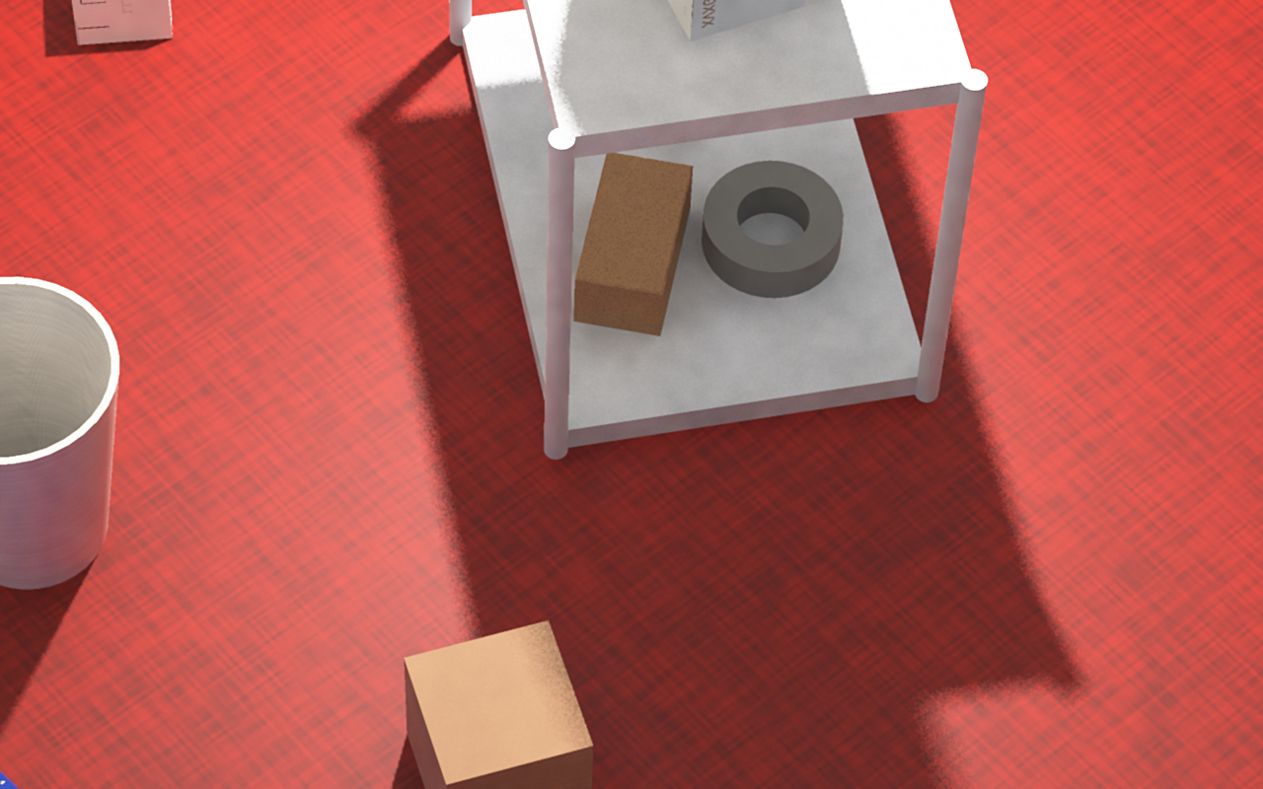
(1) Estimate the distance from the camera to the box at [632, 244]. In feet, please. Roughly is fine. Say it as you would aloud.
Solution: six feet
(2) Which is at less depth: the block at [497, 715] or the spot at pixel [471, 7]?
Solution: the block at [497, 715]
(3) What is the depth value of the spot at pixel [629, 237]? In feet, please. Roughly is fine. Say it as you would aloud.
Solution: six feet
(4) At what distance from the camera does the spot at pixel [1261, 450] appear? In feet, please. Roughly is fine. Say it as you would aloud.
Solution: six feet
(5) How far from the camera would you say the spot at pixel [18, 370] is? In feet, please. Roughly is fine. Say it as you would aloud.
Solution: five feet
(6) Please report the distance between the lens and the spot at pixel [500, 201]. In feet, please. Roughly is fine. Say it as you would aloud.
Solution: six feet
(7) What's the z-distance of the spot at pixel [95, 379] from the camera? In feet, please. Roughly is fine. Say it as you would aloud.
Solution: five feet
